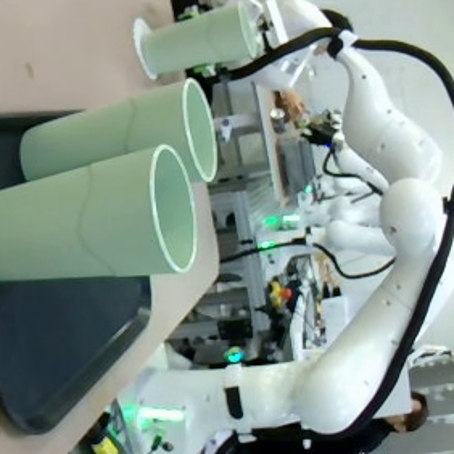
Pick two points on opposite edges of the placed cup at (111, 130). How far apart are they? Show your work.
Physical size ≈ 16.5 cm
Endpoints: (28, 130), (213, 130)
Apparent size = 213 - 28 = 185 px
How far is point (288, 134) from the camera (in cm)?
236.9
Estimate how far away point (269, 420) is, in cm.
94.0
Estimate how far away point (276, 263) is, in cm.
235.2
